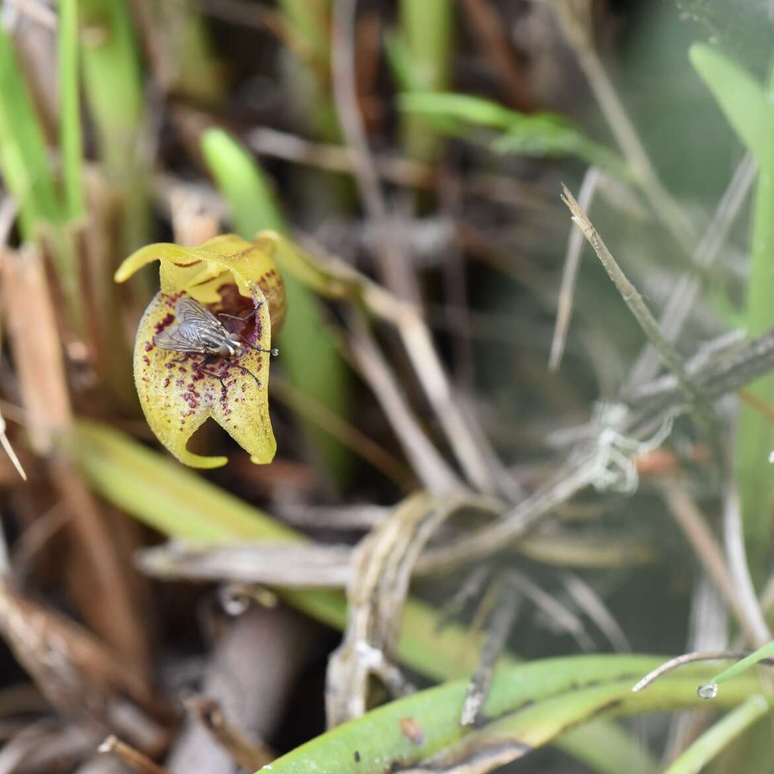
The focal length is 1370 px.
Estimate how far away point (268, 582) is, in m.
0.108
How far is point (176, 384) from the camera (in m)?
0.081
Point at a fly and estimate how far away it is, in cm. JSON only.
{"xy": [207, 336], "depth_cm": 8.2}
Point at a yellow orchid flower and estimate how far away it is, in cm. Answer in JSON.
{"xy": [201, 375], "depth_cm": 8.1}
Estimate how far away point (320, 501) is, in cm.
12.3
